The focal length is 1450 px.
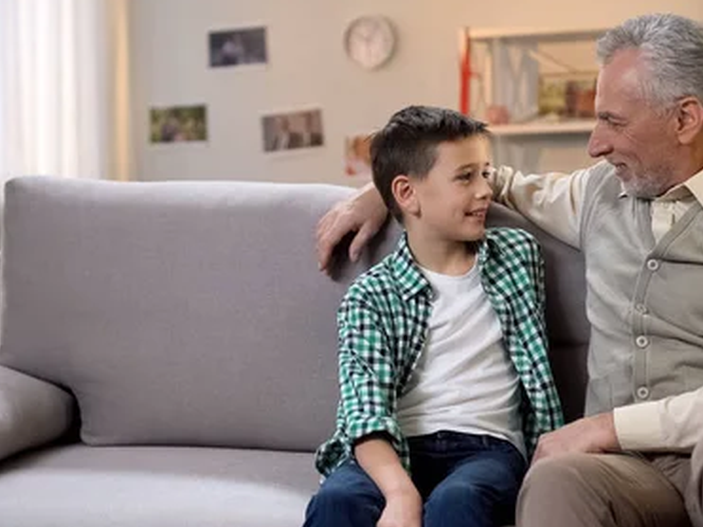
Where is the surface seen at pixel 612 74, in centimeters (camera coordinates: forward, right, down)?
(211, 38, -28)

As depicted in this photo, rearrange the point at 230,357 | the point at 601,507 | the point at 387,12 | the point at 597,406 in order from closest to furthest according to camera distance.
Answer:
1. the point at 601,507
2. the point at 597,406
3. the point at 230,357
4. the point at 387,12

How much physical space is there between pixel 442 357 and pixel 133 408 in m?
0.63

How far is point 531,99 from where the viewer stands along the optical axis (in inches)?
204

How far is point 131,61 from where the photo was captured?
569cm

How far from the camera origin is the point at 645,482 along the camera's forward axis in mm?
1865

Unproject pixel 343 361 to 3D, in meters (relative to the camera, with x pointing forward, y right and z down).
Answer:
(2.10, -0.01, 0.14)

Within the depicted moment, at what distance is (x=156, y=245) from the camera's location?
8.34 ft

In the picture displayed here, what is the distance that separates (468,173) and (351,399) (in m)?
0.40

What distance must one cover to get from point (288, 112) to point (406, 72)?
0.48 metres

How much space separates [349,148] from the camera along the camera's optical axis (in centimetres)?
547

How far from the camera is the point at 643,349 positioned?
2025 millimetres

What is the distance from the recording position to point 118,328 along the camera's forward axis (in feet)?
8.31

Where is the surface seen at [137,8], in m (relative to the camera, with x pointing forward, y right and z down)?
(5.70, -0.83, -0.99)

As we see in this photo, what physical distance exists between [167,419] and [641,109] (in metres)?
0.97

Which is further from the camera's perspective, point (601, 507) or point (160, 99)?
point (160, 99)

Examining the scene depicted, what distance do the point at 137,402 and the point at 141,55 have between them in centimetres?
339

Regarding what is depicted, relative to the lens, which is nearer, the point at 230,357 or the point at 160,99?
the point at 230,357

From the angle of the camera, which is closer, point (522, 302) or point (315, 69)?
point (522, 302)

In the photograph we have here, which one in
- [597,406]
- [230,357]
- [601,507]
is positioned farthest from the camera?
[230,357]

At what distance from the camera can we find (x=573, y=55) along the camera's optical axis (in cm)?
517

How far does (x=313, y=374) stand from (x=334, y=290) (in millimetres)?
143

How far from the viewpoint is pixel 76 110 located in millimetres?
5366
